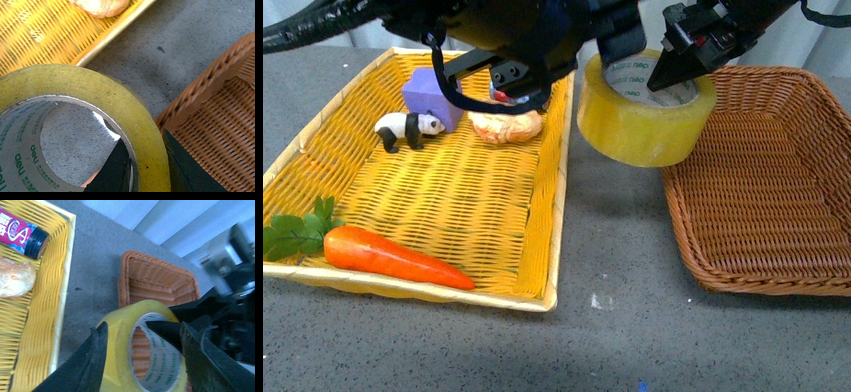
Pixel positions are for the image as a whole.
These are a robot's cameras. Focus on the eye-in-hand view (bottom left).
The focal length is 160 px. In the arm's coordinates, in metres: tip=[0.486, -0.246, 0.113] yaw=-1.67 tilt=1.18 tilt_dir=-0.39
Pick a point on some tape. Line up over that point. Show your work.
Tape: pixel (120, 348)
Spot straight below the gripper: (112, 341)
Offset right in the image: about 0.008 m
Offset up in the image: about -0.004 m
Image right, in the arm's axes = (cos(yaw), sin(yaw)) = (cos(-1.67), sin(-1.67)) = (-0.099, -0.995)
Image up, in the arm's axes = (-sin(yaw), cos(yaw)) = (0.995, -0.099)
Move = offset right * image right + offset up * image up = 0.008 * (-0.099, -0.995) + (-0.004) * (0.995, -0.099) = (-0.005, -0.008) m
New position = tip + move = (0.486, -0.246) + (-0.005, -0.008) = (0.481, -0.254) m
Length of the move = sqrt((-0.005)^2 + (-0.008)^2) = 0.009 m
Lined up before moving (within 0.02 m)? 0.009 < 0.02, so yes
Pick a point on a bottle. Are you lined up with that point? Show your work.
Bottle: pixel (20, 230)
Spot straight below the gripper: (112, 341)
Offset right in the image: about -0.107 m
Offset up in the image: about 0.155 m
Image right, in the arm's axes = (cos(yaw), sin(yaw)) = (cos(-1.67), sin(-1.67)) = (-0.099, -0.995)
Image up, in the arm's axes = (-sin(yaw), cos(yaw)) = (0.995, -0.099)
Move = offset right * image right + offset up * image up = -0.107 * (-0.099, -0.995) + 0.155 * (0.995, -0.099) = (0.165, 0.091) m
New position = tip + move = (0.486, -0.246) + (0.165, 0.091) = (0.651, -0.155) m
Length of the move = sqrt(0.165^2 + 0.091^2) = 0.188 m
Lined up (within 0.02 m)? 0.188 >= 0.02, so no
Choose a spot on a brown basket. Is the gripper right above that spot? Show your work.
Brown basket: pixel (159, 280)
Spot straight below the gripper: (112, 341)
Offset right in the image: about 0.195 m
Offset up in the image: about 0.224 m
Image right, in the arm's axes = (cos(yaw), sin(yaw)) = (cos(-1.67), sin(-1.67)) = (-0.099, -0.995)
Image up, in the arm's axes = (-sin(yaw), cos(yaw)) = (0.995, -0.099)
Move = offset right * image right + offset up * image up = 0.195 * (-0.099, -0.995) + 0.224 * (0.995, -0.099) = (0.204, -0.216) m
New position = tip + move = (0.486, -0.246) + (0.204, -0.216) = (0.690, -0.462) m
Length of the move = sqrt(0.204^2 + (-0.216)^2) = 0.297 m
Lined up (within 0.02 m)? 0.297 >= 0.02, so no
